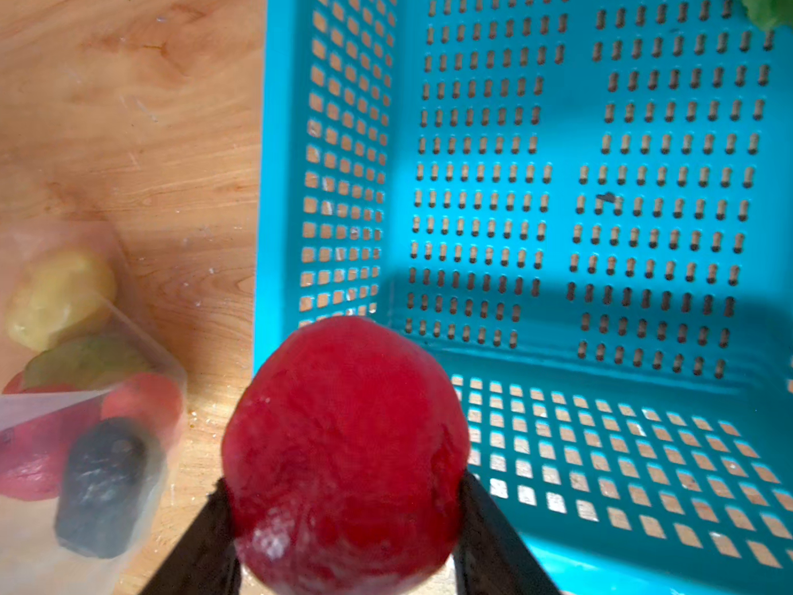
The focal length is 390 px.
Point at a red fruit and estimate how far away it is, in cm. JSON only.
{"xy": [345, 447], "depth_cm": 7.4}
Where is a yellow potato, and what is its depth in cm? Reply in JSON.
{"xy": [58, 308], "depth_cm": 29.3}
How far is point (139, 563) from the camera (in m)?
0.35
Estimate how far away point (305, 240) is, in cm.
17.5
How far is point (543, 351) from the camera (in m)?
0.23
